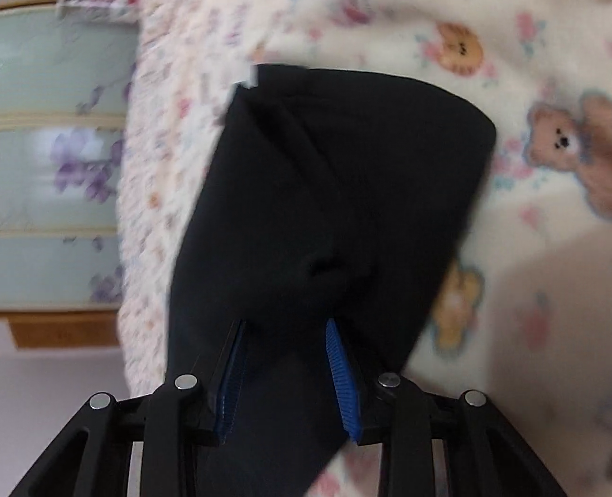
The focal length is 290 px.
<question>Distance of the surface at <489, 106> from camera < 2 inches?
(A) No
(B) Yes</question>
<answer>A</answer>
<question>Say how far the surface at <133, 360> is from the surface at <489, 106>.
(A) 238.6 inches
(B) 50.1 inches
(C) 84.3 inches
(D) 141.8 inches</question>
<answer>B</answer>
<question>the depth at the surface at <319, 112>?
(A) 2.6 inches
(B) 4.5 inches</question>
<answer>B</answer>
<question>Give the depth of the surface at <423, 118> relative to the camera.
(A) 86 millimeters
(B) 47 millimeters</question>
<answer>A</answer>
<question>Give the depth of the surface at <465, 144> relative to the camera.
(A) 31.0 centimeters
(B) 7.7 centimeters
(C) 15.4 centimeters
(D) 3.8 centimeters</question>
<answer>B</answer>
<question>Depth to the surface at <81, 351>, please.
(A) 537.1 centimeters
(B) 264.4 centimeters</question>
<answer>B</answer>
